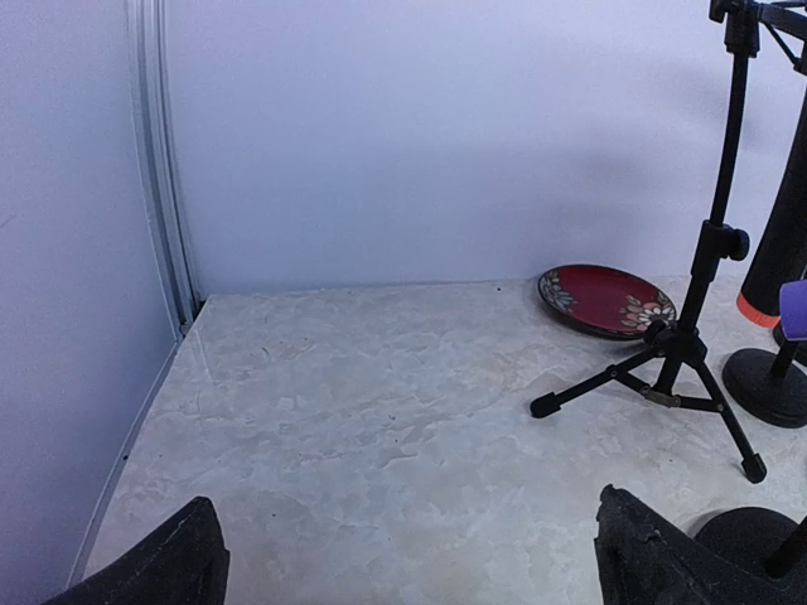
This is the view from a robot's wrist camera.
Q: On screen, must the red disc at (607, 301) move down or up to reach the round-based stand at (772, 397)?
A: down
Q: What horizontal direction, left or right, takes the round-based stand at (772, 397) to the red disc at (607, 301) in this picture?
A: left
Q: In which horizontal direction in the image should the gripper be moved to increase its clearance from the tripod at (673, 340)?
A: left
